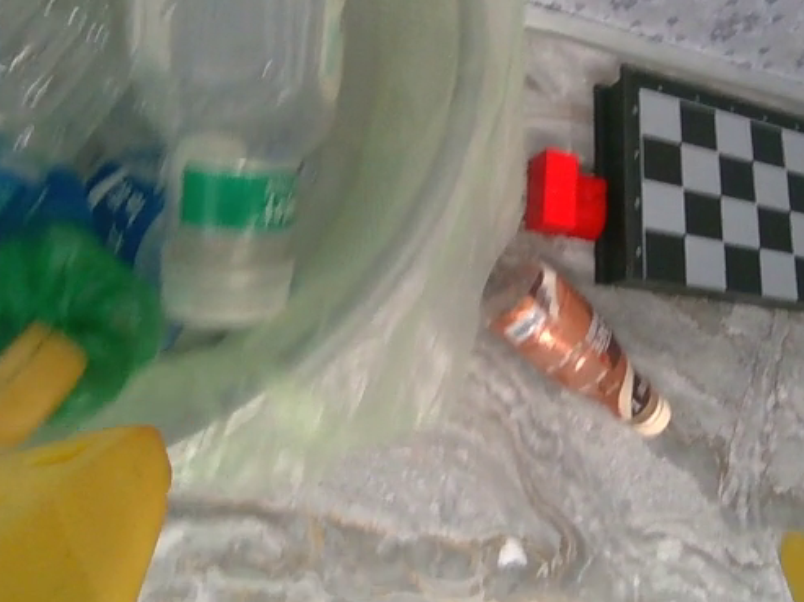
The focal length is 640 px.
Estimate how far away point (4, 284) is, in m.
0.171
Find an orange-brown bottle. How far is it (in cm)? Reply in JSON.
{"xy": [530, 307], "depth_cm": 41.8}
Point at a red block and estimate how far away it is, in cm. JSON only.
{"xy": [563, 198], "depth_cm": 48.8}
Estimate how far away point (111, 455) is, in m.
0.081
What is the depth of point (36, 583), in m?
0.068
